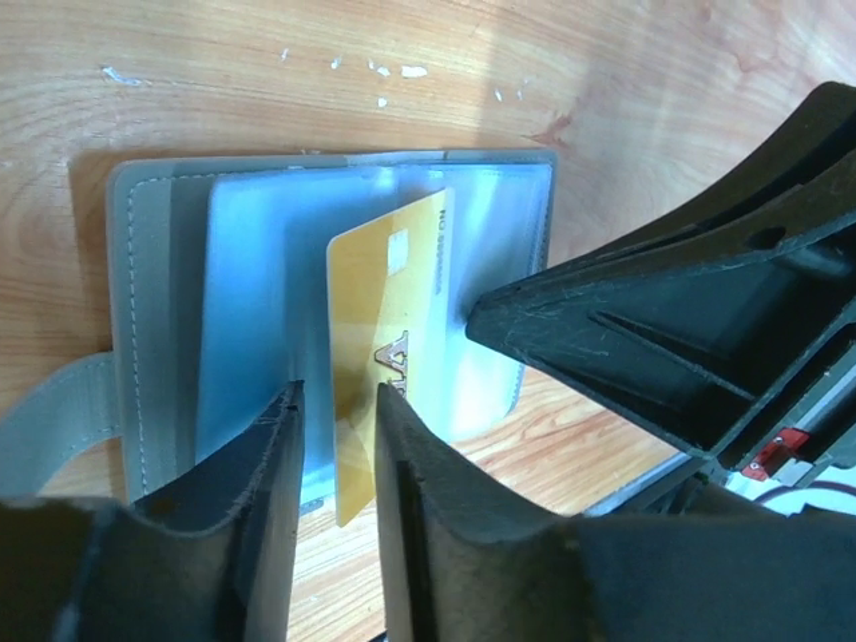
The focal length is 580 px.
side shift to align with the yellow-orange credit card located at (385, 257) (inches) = right by 0.5
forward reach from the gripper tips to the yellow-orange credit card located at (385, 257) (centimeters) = 2.7
